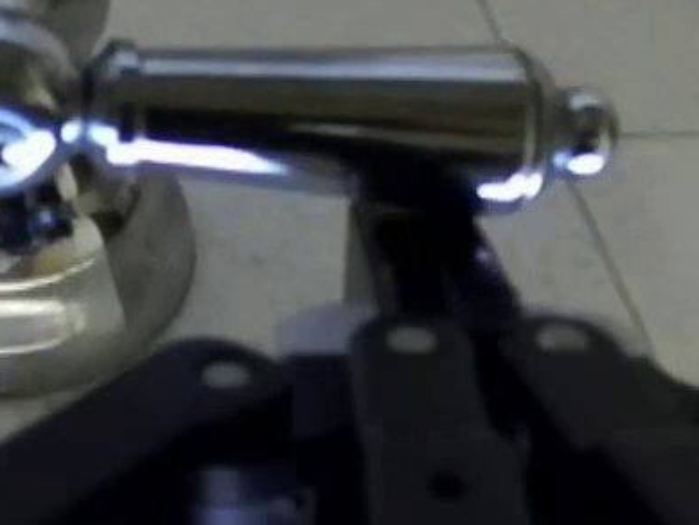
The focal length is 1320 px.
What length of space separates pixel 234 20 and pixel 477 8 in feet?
0.198

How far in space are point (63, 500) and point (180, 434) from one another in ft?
0.043

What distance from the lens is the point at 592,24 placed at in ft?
1.067

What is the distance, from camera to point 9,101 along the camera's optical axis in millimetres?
139

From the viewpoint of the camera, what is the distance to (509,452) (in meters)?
0.107

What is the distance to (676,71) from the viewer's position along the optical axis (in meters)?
0.316

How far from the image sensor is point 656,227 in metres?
0.277

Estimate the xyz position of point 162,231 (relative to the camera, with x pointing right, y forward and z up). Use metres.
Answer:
(-0.035, 0.242, 0.006)

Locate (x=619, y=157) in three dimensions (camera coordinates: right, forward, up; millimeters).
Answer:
(56, 290, 23)

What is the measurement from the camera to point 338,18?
314 mm

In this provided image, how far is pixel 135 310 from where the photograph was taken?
0.775 ft

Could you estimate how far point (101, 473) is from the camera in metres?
0.105

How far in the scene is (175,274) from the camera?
245mm

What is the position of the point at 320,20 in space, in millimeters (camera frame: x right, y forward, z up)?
(-7, 313, 58)
